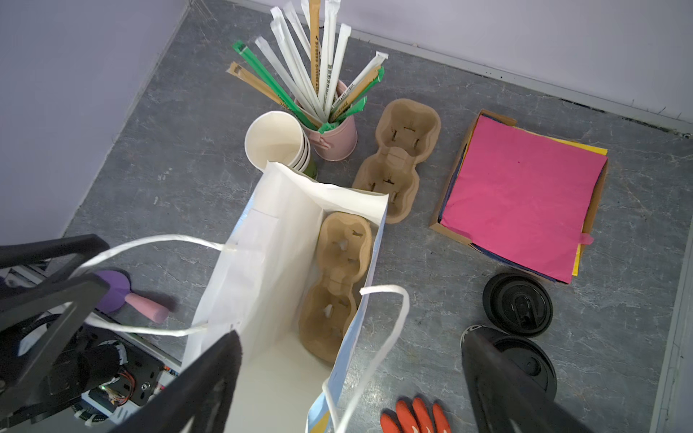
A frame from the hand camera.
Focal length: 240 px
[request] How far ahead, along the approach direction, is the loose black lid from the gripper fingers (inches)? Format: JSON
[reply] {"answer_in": 8.2}
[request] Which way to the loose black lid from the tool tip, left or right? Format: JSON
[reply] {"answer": "right"}
